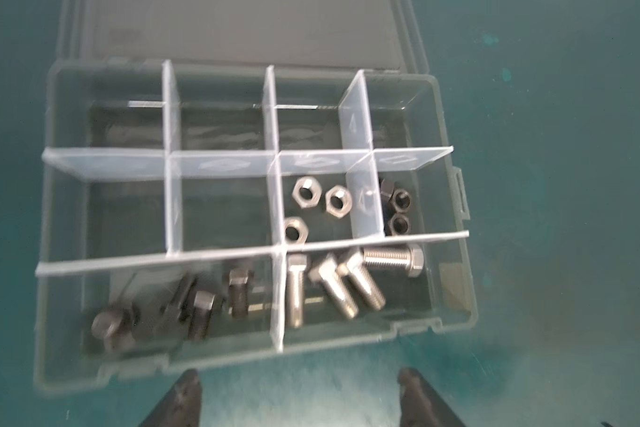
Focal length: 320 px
If the silver bolts at x=333, y=282 and the black bolts at x=202, y=315 were both pushed rightward across the camera's view, which of the black bolts at x=202, y=315 or the silver bolts at x=333, y=282 would be in the lead?

the silver bolts

Suppose a pointer is wrongly resting on the black bolts at x=202, y=315 instead of the black nuts at x=400, y=204. To fix it, should it slide right or left in the picture?

right

Would shifting the black nuts at x=400, y=204 a little to the left in the picture bring it closer to the lid at x=244, y=3 there?

yes

